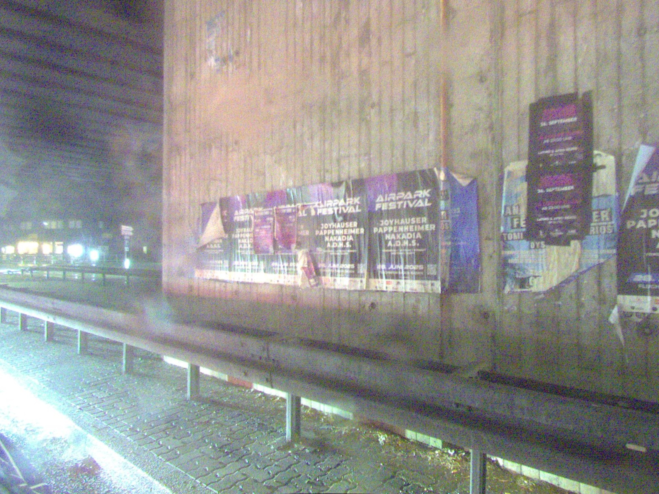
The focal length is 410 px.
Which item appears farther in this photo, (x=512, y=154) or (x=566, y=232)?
(x=512, y=154)

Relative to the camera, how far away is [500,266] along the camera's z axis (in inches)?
99.7

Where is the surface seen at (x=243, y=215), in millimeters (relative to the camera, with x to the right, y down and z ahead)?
(-853, -307, 4063)

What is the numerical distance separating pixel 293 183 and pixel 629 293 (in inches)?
100

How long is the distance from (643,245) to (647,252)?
0.13 ft

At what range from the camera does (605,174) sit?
7.09 ft

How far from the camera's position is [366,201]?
311 cm

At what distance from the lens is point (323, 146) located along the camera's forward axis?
11.2ft

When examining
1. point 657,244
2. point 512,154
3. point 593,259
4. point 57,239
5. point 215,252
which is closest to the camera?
point 657,244

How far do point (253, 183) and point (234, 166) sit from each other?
0.36 metres

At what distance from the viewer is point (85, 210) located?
184ft

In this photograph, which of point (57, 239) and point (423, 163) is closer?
point (423, 163)

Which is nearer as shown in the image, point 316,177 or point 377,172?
point 377,172

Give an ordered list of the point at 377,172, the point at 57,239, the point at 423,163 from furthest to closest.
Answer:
the point at 57,239
the point at 377,172
the point at 423,163

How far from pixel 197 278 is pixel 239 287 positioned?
2.39 ft

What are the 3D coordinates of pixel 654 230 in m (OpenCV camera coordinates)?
(1.62, -0.08, 2.04)

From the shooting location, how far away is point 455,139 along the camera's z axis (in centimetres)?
272

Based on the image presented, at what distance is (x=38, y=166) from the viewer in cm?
1720

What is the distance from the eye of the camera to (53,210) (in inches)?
2270

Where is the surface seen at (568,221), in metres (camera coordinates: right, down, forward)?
(1.32, -0.14, 2.27)

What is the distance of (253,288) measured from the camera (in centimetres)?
395

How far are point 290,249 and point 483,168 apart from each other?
5.70ft

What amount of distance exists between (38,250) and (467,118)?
229 feet
